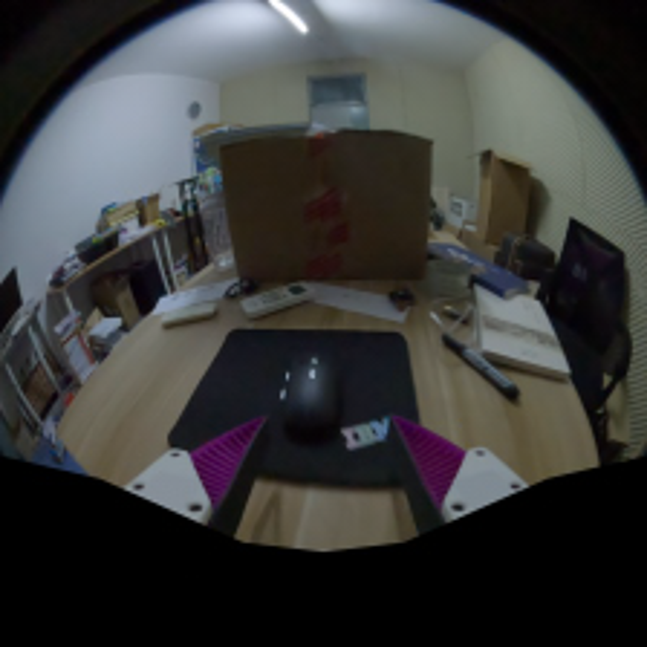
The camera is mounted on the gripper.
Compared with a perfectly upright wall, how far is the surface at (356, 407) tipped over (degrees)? 90°
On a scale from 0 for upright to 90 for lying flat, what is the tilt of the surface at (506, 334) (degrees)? 89°
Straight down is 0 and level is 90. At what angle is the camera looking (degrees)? 57°
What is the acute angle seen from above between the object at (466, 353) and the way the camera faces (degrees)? 23°
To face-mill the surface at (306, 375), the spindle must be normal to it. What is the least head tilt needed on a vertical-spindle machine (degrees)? 7°
